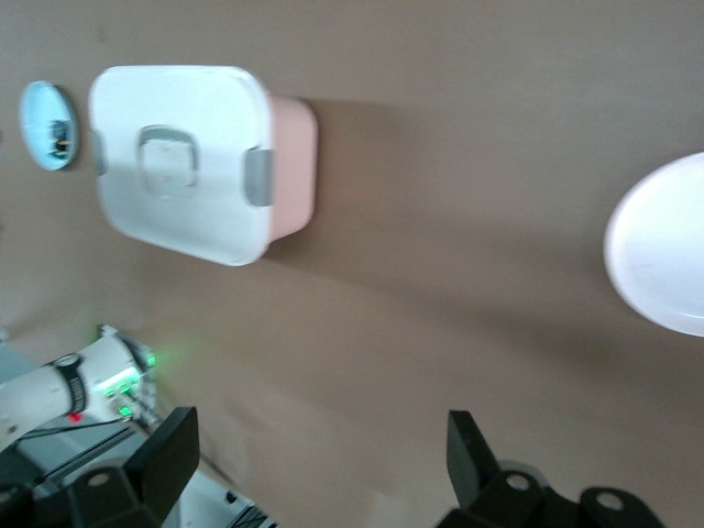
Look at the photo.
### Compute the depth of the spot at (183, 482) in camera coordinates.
Around 13.6cm.

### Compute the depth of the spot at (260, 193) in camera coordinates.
Around 50.0cm.

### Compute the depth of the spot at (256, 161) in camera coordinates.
Around 49.0cm.

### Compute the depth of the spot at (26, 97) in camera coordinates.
Around 95.5cm.

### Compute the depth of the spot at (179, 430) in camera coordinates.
Around 13.4cm.

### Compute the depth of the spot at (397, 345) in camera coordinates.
Around 62.9cm.

